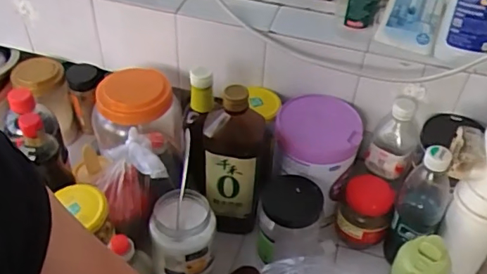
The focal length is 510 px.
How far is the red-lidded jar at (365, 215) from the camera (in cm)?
79.5
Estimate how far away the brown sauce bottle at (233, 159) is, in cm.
76.5
